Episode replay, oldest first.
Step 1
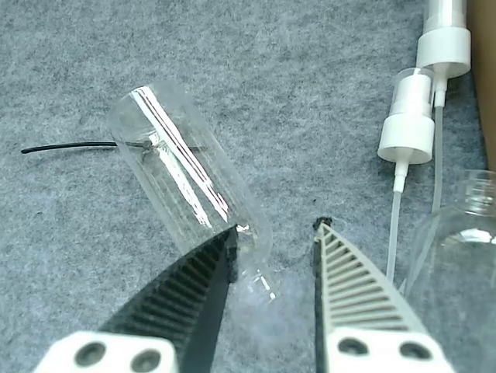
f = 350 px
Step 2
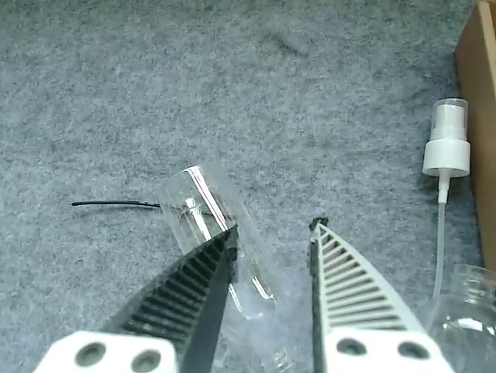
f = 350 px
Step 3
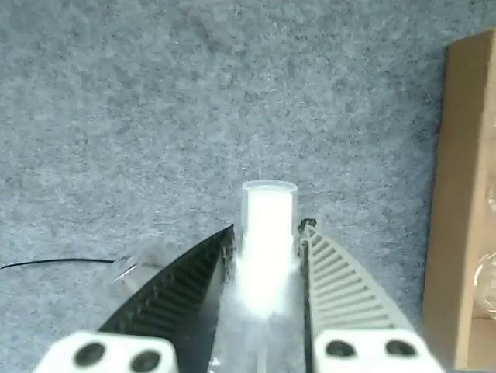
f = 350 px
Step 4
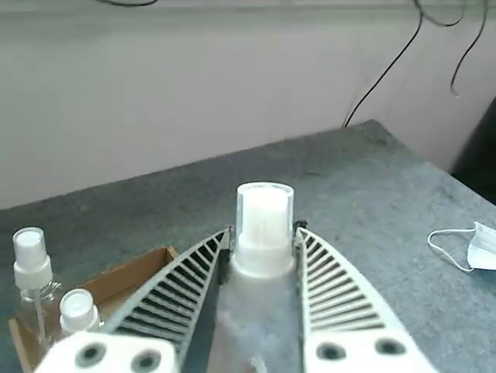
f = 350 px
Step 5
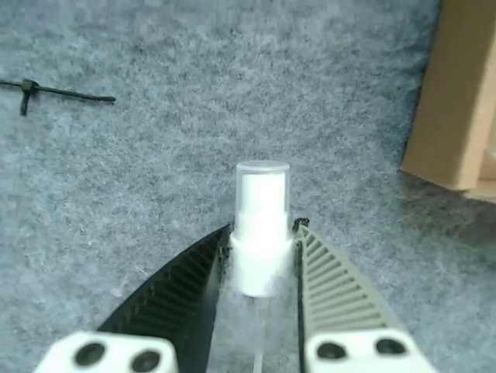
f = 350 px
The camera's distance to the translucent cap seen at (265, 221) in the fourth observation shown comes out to 119 mm.
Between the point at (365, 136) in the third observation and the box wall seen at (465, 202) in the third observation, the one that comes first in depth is the box wall seen at (465, 202) in the third observation.
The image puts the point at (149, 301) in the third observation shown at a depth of 94 mm.
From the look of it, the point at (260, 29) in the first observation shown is 197 mm from the camera.
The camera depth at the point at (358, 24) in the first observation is 187 mm.
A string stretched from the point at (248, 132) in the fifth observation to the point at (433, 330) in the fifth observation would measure 118 mm.
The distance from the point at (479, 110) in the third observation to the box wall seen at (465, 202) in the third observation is 38 mm.
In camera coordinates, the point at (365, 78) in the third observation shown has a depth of 169 mm.
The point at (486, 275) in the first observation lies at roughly 155 mm from the camera.
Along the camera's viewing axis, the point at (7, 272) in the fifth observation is 160 mm out.
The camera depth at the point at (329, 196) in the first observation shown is 173 mm.
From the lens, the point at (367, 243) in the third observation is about 192 mm away.
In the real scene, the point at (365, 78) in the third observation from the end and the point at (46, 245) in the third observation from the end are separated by 200 mm, point to point.
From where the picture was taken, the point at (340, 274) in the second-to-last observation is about 104 mm away.
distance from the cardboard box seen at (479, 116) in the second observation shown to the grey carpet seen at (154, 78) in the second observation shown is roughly 209 mm
